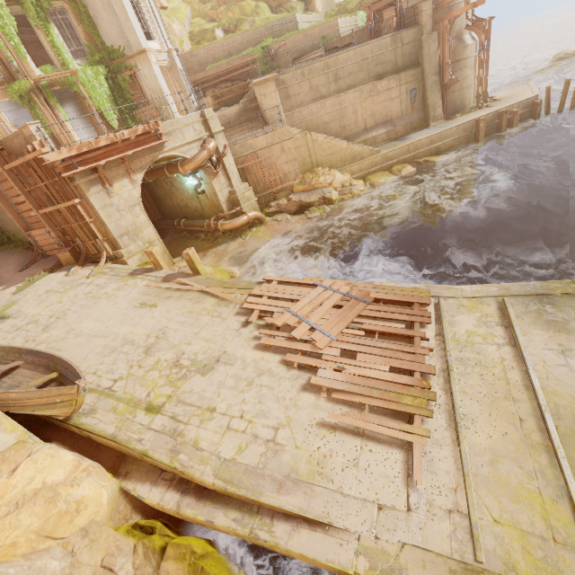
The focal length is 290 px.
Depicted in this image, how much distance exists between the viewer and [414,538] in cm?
418

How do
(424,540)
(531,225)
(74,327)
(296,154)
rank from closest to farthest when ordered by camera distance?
(424,540) < (74,327) < (531,225) < (296,154)

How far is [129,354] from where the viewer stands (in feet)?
26.4

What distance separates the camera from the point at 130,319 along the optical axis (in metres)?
9.34

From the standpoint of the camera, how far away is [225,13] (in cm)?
2952

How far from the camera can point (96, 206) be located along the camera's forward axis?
38.3ft

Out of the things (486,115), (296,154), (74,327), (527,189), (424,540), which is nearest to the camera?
(424,540)

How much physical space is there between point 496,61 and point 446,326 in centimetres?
9504

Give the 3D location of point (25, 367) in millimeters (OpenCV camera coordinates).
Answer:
(-7241, 2198, 7949)

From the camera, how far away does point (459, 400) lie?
5.70 metres

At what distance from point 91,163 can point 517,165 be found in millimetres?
21848

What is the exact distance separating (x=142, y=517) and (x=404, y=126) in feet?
79.7

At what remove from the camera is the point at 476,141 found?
1931cm

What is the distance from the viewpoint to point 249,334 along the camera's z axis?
320 inches

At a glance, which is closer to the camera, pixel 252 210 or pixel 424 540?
pixel 424 540

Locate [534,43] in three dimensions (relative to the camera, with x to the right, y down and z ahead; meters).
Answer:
(67.66, -66.92, 78.88)

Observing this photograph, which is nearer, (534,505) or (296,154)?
(534,505)

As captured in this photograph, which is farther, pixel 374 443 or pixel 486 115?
pixel 486 115

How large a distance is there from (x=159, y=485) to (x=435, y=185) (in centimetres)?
1811

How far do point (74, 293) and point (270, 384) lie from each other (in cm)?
921

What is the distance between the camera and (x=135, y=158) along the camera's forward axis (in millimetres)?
12602

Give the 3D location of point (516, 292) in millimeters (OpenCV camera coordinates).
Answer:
(6077, 131, 7641)

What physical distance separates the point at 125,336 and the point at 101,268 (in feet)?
17.2
